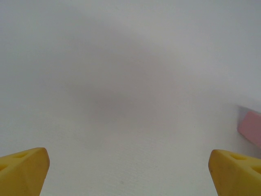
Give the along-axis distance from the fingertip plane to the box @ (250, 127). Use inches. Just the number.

6.0

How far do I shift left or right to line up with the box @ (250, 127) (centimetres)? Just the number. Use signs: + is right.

20.2

